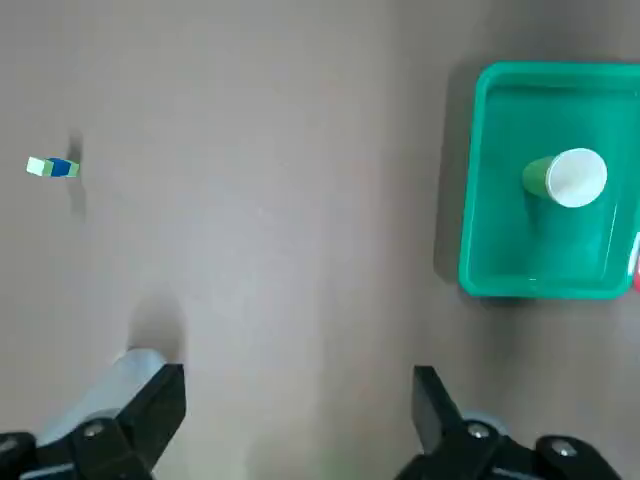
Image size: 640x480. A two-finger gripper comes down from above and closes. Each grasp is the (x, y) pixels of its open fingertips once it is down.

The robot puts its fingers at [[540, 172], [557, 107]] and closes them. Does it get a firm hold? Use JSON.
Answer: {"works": false, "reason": "finger_hits_object"}

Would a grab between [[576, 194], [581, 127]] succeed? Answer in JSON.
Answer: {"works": false, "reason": "finger_hits_object"}

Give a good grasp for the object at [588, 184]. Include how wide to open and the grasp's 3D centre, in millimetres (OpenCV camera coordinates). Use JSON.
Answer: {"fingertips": [[559, 212], [567, 143]], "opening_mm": 90, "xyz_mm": [318, -88, 506]}

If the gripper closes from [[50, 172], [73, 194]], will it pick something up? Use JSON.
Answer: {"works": false, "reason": "finger_hits_object"}

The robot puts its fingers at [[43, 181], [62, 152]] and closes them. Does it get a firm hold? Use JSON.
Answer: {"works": true}

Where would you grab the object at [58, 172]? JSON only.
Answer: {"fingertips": [[50, 151], [53, 183]]}

